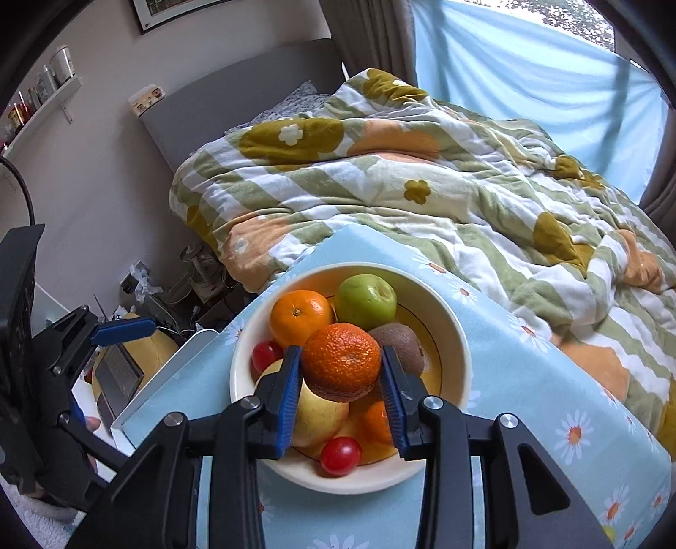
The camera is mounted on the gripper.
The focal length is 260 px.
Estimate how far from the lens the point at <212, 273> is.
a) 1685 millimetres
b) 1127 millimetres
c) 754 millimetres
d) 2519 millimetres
b) 1127 millimetres
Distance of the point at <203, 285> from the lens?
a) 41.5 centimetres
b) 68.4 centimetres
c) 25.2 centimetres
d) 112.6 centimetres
d) 112.6 centimetres
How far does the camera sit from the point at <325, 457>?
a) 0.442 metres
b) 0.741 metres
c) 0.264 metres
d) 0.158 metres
d) 0.158 metres
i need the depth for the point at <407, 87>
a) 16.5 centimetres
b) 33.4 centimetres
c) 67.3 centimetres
c) 67.3 centimetres
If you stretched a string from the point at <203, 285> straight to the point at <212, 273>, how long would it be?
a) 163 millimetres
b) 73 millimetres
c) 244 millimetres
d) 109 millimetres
b) 73 millimetres
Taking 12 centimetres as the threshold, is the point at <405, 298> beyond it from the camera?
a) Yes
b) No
a) Yes
